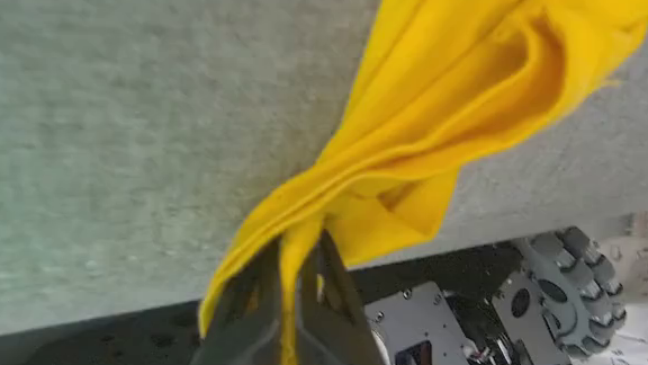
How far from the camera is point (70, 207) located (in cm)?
7.8

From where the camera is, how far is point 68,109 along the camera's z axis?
7.0 centimetres

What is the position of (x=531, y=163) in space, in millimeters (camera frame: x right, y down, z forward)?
(45, -4, 123)

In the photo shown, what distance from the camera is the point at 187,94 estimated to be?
3.05 inches

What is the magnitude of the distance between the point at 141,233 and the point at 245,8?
38 mm

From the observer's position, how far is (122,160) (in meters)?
0.078

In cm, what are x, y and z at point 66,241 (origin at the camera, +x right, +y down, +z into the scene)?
(-3.7, 0.9, 8.0)

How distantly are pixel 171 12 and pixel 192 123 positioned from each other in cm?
1.7

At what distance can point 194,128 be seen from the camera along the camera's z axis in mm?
81

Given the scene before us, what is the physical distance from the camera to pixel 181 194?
86 mm

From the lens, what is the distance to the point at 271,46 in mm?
80

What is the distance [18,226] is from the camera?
75 mm

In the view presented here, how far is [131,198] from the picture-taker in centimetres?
8.2

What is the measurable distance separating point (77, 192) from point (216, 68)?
0.085ft

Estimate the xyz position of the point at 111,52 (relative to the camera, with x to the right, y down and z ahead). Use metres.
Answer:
(-0.027, -0.016, 0.069)
